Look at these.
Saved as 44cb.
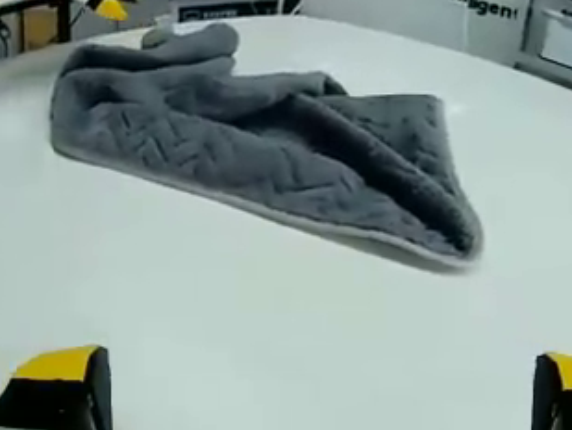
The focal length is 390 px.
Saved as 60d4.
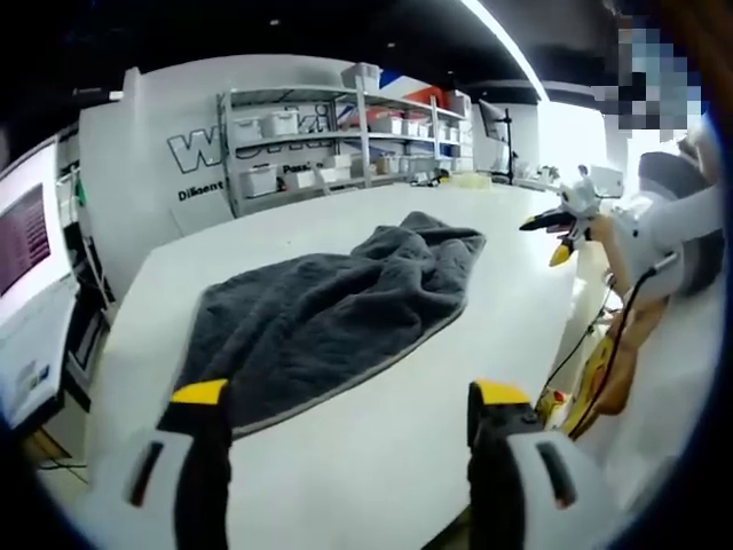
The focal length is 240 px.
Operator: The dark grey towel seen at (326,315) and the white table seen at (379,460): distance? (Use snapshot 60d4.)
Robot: 18.6 cm
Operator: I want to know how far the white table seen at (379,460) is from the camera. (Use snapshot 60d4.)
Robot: 14.4 cm
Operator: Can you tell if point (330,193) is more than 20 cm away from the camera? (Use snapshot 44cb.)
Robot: yes
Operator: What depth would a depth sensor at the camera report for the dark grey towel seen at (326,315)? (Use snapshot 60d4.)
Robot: 29.5 cm
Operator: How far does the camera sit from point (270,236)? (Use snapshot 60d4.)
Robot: 67.9 cm
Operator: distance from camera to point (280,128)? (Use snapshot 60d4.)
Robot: 192.6 cm
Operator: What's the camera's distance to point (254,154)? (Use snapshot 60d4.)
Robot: 249.6 cm
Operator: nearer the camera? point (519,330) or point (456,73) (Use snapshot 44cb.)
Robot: point (519,330)
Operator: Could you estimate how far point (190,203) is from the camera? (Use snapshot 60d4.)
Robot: 127.3 cm
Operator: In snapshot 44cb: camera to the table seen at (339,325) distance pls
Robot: 18.8 cm
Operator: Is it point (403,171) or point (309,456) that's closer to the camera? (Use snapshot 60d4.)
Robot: point (309,456)
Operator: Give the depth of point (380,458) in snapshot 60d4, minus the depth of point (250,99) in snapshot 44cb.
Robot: -18.6 cm
